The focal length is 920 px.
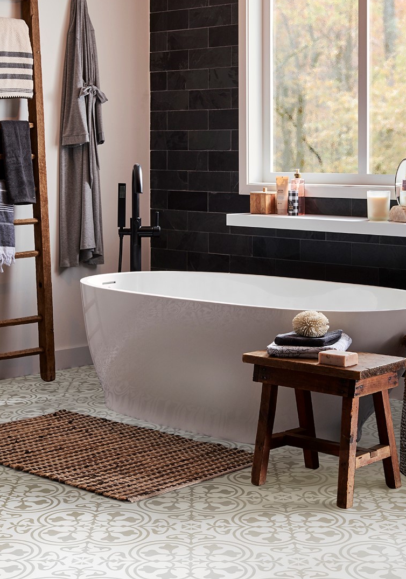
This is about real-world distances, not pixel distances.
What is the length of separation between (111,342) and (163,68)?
234cm

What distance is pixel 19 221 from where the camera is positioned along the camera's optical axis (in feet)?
16.7

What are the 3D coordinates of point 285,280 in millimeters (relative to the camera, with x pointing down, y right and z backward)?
(-48, 433, -4800)

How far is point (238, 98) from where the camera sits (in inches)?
214

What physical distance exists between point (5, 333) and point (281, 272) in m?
1.64

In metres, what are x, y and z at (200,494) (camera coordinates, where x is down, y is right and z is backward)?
(0.75, -0.01, -3.35)

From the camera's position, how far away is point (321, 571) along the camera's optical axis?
2676 mm

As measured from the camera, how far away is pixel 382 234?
14.7 feet

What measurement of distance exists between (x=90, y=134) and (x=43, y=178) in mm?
494

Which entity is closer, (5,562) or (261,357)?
(5,562)

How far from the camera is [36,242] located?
17.1 ft

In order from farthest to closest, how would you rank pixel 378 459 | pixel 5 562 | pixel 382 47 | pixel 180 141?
1. pixel 180 141
2. pixel 382 47
3. pixel 378 459
4. pixel 5 562

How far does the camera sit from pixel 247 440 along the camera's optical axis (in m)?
3.95

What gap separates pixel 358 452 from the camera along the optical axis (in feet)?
10.9

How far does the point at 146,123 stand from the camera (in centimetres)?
601

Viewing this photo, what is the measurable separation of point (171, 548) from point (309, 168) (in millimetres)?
2954

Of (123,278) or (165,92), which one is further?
(165,92)

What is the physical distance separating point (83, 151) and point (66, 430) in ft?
6.63

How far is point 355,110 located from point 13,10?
6.59 feet

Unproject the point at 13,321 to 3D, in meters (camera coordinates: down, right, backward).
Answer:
(0.18, -1.06, -5.12)

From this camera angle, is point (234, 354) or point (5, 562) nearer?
point (5, 562)

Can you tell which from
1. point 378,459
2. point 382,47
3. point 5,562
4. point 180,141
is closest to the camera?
point 5,562

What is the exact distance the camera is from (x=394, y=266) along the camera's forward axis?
475 centimetres
